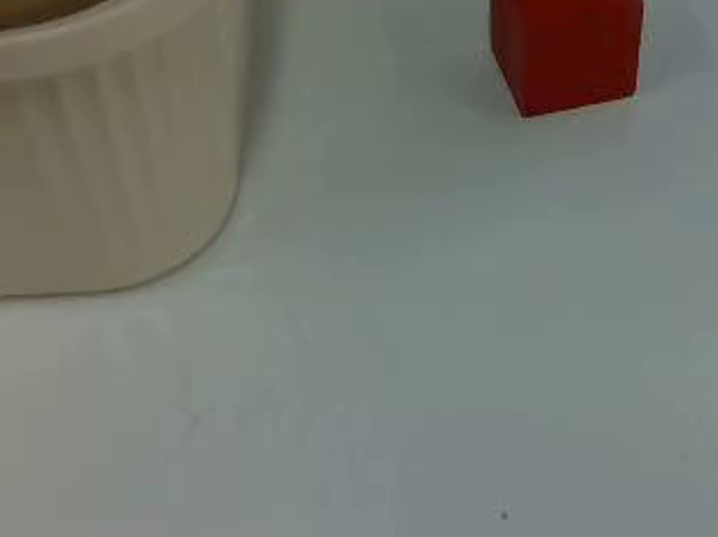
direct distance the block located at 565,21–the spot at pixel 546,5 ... 9 mm
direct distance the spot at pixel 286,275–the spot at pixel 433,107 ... 105 mm
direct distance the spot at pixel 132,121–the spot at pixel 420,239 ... 122 mm
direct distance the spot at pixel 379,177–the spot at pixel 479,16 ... 108 mm
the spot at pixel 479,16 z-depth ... 602 mm
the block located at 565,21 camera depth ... 523 mm
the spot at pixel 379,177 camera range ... 538 mm
